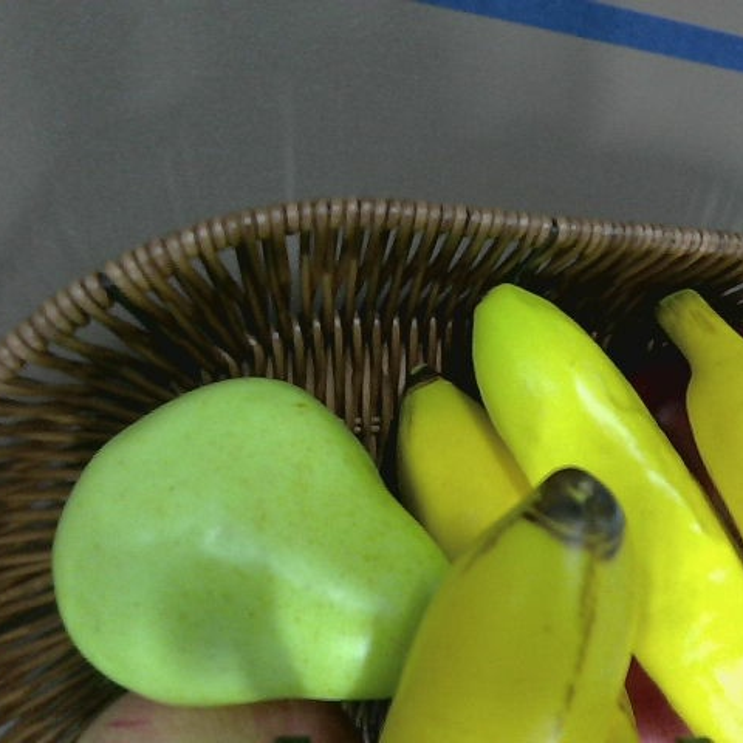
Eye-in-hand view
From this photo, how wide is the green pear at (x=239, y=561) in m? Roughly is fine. Around 0.08m, I'd say.
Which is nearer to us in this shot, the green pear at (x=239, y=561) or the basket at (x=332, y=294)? The green pear sits closer.
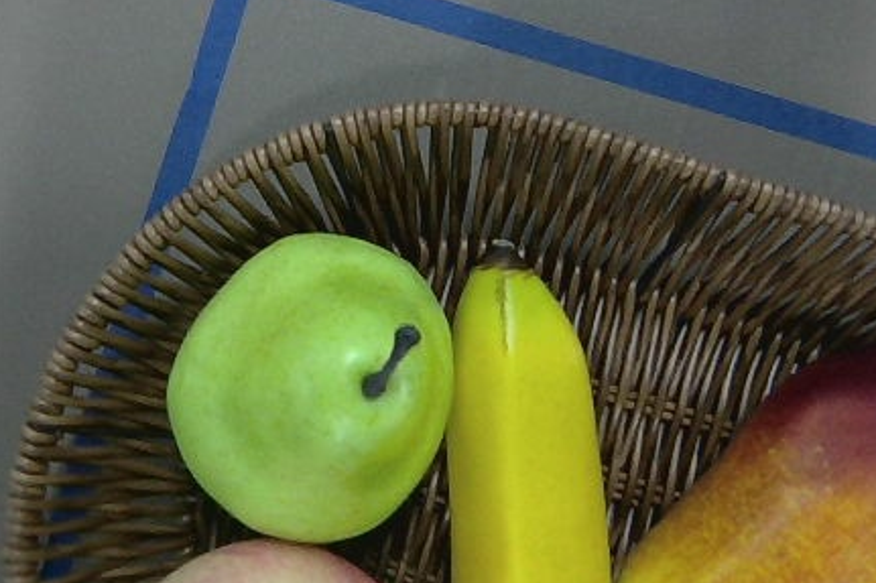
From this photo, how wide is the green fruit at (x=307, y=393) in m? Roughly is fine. Around 0.07m, I'd say.
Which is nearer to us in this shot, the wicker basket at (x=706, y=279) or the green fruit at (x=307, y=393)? The green fruit sits closer.
